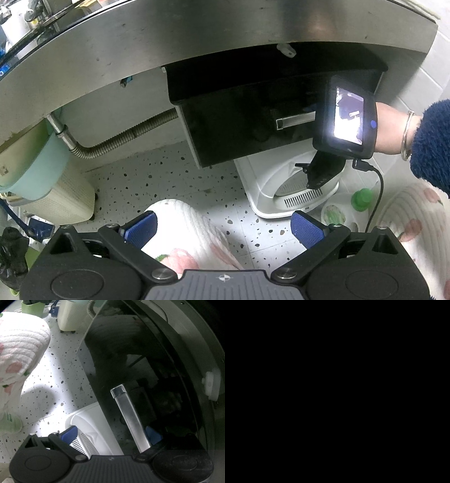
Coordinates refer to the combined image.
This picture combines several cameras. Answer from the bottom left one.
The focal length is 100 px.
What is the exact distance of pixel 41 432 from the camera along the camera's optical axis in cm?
36.9

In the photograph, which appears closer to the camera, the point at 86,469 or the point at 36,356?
the point at 86,469

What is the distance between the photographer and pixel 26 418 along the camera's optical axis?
1.120ft

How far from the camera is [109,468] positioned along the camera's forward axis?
4.9cm

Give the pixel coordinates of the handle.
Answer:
(130,417)

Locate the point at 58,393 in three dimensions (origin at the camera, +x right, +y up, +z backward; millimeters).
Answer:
(-261, 47, -463)

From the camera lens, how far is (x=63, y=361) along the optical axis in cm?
51.4

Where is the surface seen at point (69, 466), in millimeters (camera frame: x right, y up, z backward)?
(-24, -36, -47)

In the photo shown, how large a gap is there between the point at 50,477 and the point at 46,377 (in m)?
0.532

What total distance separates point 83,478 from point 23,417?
1.577ft

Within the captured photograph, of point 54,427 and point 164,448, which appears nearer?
point 164,448

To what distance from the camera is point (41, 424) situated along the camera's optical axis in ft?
1.243

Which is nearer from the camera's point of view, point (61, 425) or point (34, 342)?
point (34, 342)

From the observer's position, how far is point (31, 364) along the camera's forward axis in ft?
0.491

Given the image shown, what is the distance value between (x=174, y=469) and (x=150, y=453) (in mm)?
21

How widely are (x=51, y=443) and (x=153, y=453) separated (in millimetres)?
81

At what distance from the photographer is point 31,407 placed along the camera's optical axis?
1.213 feet

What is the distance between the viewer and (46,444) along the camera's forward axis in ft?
0.248
